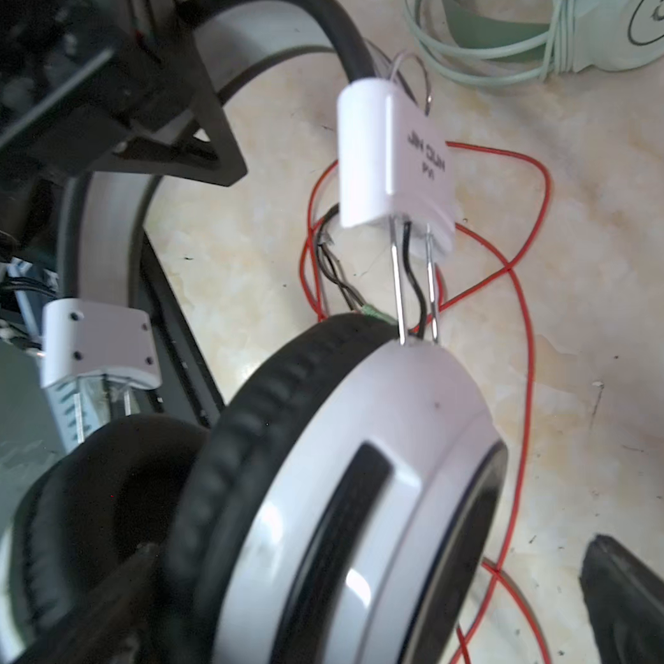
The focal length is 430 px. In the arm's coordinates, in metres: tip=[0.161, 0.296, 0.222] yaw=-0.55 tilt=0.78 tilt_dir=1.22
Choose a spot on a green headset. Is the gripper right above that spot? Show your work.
Green headset: at (663, 1)
Where the gripper would land: (371, 563)
Error right in the picture ≈ 0.165 m
Error up in the picture ≈ 0.283 m
Picture right, in the arm's axes = (cos(yaw), sin(yaw)) = (cos(-0.55), sin(-0.55)) = (0.853, -0.523)
Picture up, in the arm's axes = (-sin(yaw), cos(yaw)) = (0.523, 0.853)
Move = error right × picture right + error up × picture up = 0.165 × (0.853, -0.523) + 0.283 × (0.523, 0.853) = (0.289, 0.155) m
Target = tip + move = (0.161, 0.296) + (0.289, 0.155) = (0.450, 0.451) m
Length of the move = √(0.289² + 0.155²) = 0.328 m
Lined up (within 0.02 m)? 0.328 ≥ 0.02, so no
